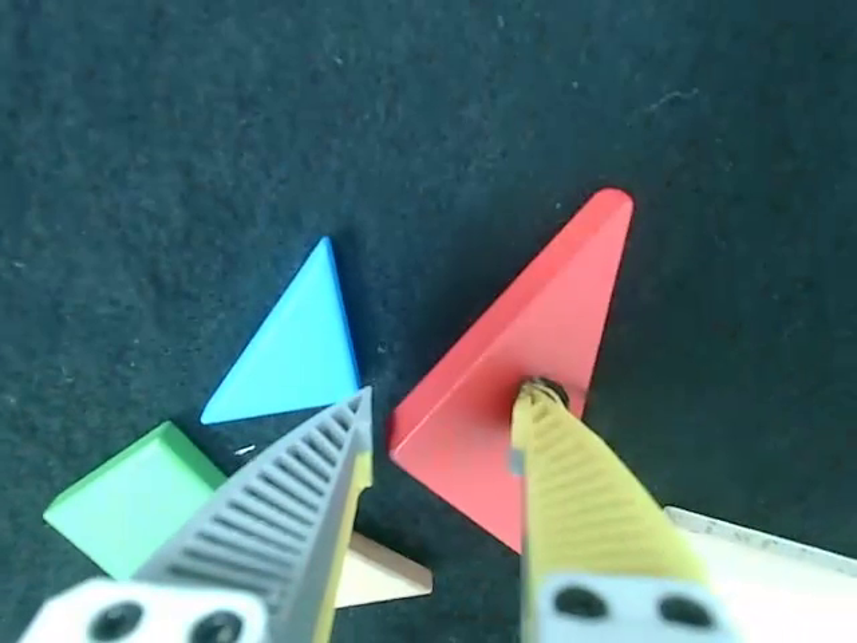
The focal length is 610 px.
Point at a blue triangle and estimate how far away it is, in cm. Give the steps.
Position in the image: (288, 348)
Edge pixels: (260, 327), (355, 392)
Apparent size = sqrt((355 - 260)**2 + (392 - 327)**2) = 115 px
Real size ~ 2.3 cm
Distance from the camera = focal length * real size / apparent size = 610 * 2.3 / 115 = 12.2 cm
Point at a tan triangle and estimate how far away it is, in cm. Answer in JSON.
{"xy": [387, 579], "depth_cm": 13.6}
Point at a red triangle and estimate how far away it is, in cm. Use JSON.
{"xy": [548, 323], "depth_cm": 11.5}
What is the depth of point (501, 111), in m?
0.10
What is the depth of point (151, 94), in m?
0.10
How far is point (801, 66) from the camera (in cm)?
9.5
